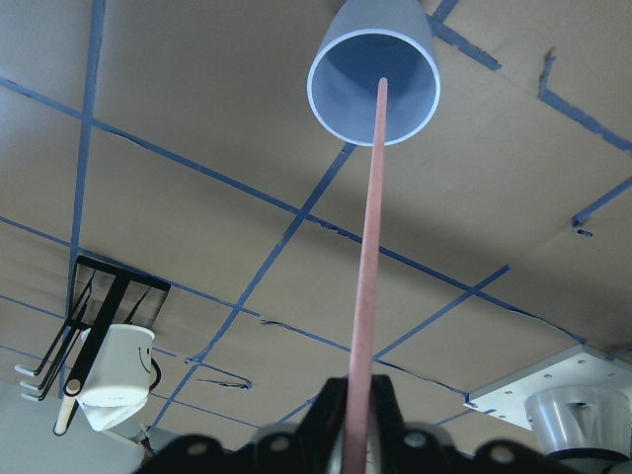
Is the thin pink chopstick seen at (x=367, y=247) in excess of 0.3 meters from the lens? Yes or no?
No
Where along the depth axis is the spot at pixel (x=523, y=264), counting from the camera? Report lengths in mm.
Approx. 522 millimeters
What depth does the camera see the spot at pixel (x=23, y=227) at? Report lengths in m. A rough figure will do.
Approx. 0.60 meters
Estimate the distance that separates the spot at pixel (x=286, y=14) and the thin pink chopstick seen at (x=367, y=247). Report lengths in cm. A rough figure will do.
Approx. 24 centimeters
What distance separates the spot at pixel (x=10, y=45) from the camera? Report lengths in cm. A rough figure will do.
Approx. 40 centimeters
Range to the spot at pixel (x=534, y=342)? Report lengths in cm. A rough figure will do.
Approx. 64 centimeters
